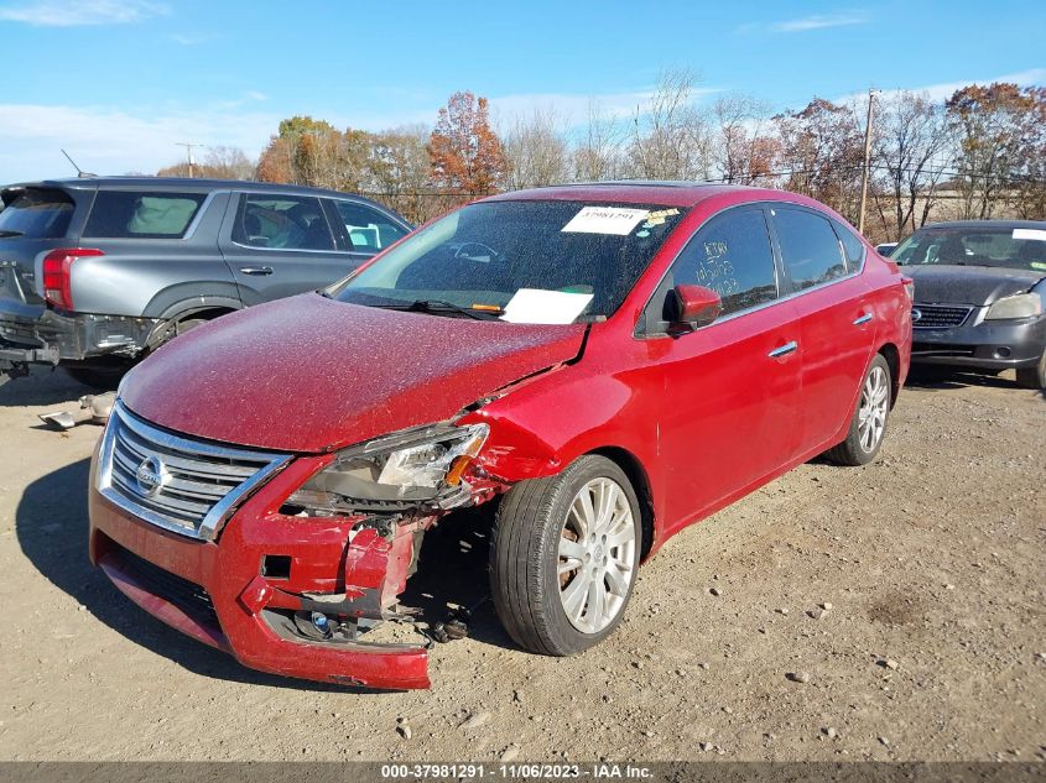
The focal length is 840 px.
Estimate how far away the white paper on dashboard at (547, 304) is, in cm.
346.9
